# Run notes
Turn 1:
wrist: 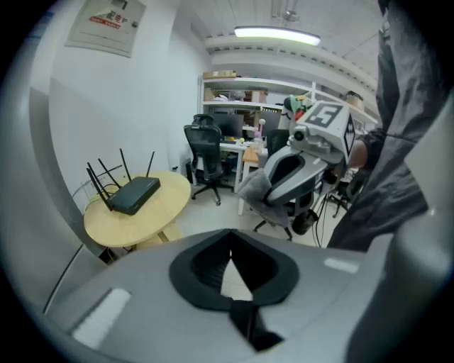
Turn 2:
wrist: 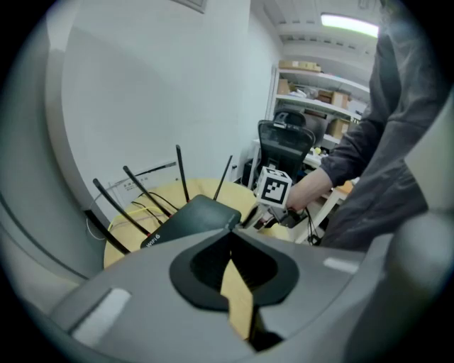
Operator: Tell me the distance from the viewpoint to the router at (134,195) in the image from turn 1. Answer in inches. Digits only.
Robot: 14.4
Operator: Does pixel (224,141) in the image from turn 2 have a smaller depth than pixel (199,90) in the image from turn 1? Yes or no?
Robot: Yes
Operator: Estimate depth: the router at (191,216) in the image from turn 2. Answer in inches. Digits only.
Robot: 11.1
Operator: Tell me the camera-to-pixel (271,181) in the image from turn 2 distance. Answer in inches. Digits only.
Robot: 8.8
